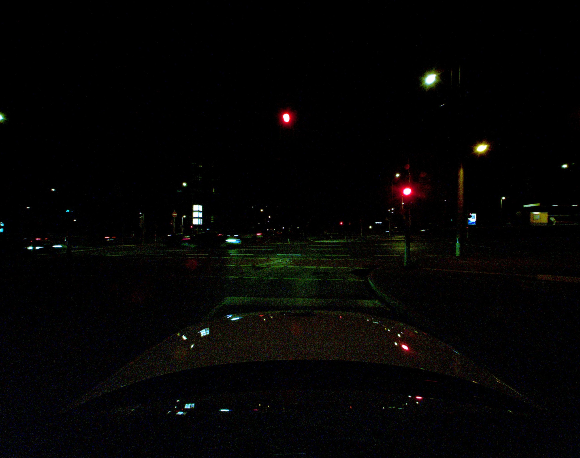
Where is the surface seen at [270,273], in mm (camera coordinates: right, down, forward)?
(-807, 1580, 7579)

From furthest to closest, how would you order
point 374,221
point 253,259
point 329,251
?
1. point 374,221
2. point 329,251
3. point 253,259

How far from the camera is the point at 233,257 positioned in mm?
12191

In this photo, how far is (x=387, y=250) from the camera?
51.5 ft

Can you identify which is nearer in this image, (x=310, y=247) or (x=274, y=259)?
(x=274, y=259)

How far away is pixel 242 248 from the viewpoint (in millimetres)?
18408

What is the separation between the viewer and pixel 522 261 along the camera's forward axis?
8.71 meters

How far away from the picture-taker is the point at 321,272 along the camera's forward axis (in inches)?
317

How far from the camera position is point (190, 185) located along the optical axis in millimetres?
60190

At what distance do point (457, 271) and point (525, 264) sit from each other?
117 inches

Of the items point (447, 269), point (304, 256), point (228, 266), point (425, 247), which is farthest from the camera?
point (425, 247)

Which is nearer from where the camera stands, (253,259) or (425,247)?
(253,259)

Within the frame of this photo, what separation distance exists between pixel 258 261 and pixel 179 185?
5966 centimetres

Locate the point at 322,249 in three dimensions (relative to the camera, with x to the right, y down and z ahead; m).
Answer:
(2.11, 1.64, 16.24)

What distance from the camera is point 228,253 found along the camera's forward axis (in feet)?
48.3

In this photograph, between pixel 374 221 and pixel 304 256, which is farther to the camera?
pixel 374 221

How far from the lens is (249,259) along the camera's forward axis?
37.8ft

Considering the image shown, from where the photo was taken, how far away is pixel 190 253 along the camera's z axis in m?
15.3

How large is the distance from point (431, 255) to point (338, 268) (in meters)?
7.66

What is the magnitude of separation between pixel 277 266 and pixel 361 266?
143 inches

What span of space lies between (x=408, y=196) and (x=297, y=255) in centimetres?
691

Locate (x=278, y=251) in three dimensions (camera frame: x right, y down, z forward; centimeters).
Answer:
(-112, 168, 1586)

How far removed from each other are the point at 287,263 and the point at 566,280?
8600mm
